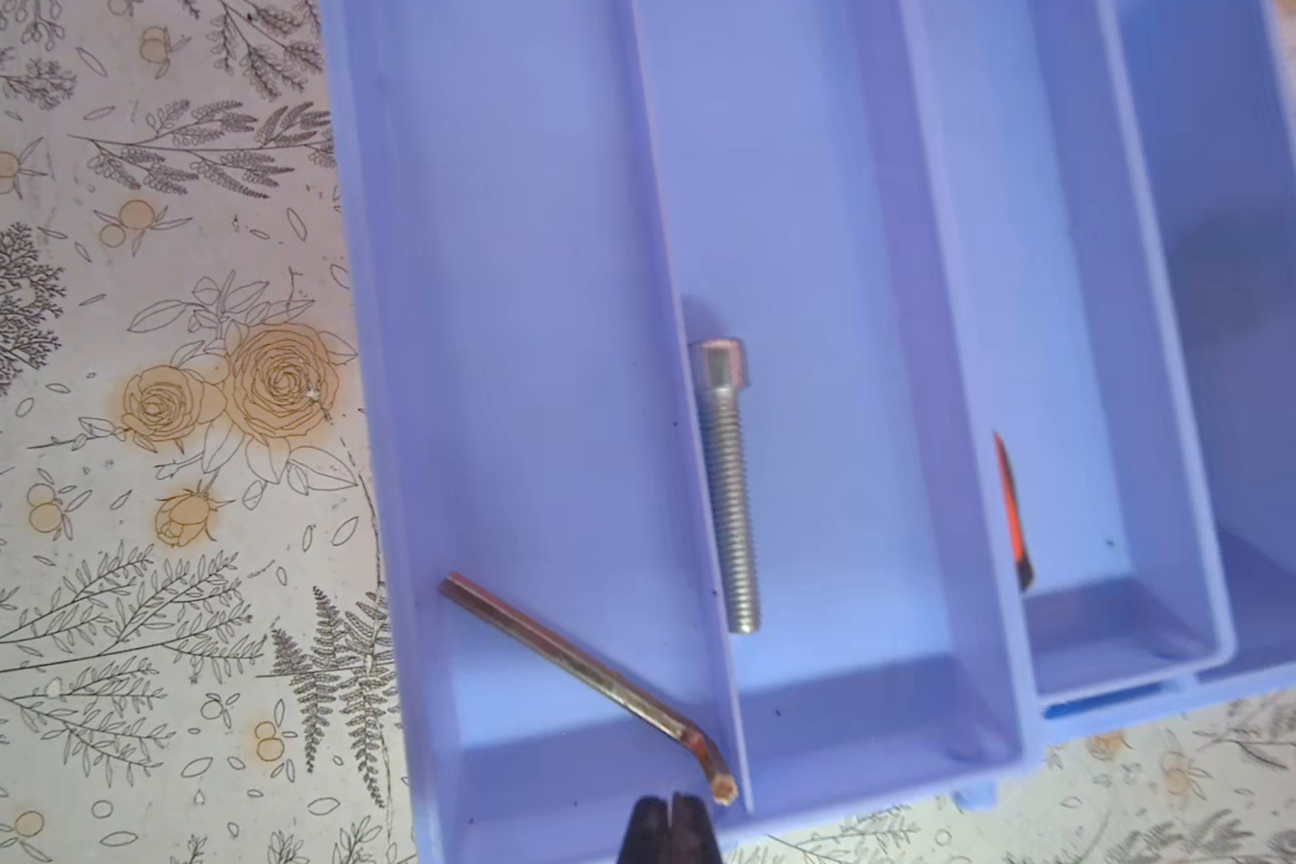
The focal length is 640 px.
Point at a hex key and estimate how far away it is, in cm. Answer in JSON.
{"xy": [574, 661], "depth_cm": 13.8}
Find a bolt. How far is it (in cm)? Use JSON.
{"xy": [730, 496], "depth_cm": 14.0}
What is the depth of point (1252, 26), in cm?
23.1
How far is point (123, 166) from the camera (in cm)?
24.2
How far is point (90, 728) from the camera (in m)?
0.226
